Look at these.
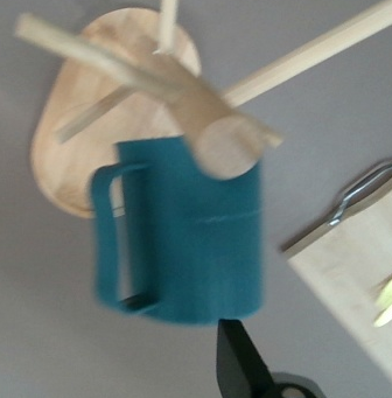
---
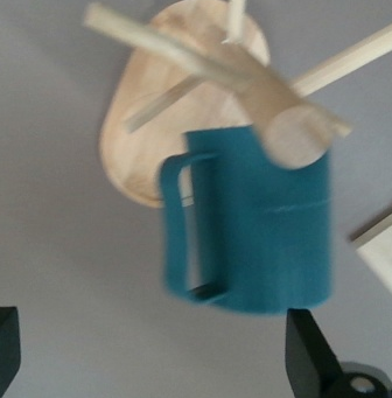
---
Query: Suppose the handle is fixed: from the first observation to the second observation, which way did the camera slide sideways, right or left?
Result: left
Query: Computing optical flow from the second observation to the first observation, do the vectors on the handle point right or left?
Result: left
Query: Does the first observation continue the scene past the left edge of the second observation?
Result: no
